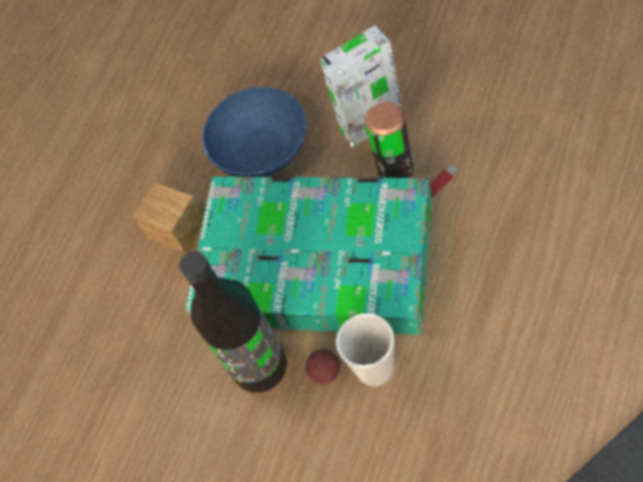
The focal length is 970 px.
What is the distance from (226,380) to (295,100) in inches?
16.73

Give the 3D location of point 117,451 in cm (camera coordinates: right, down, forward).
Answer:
(-26.5, 27.2, 126.6)

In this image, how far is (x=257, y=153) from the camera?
1446mm

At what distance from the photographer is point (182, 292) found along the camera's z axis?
1360 millimetres

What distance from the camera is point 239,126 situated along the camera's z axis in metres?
1.469

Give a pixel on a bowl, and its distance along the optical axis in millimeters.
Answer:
[254, 132], 1465 millimeters

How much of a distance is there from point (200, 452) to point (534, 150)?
61.9 cm

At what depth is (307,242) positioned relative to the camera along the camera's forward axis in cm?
129.7

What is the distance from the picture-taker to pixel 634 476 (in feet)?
3.683

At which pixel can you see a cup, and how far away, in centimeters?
[368, 348], 125.4 centimeters

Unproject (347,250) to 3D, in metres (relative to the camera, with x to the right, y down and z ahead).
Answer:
(0.034, 0.012, 1.281)

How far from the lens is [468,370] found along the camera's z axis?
1231 millimetres

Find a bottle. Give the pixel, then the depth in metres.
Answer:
(233, 327), 1.101 metres

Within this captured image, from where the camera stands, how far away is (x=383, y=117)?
4.188 feet

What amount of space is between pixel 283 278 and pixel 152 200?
23.4cm

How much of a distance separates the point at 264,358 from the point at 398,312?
0.590 ft

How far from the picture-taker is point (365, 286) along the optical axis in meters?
1.251

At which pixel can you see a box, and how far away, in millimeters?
[323, 248], 1289 millimeters
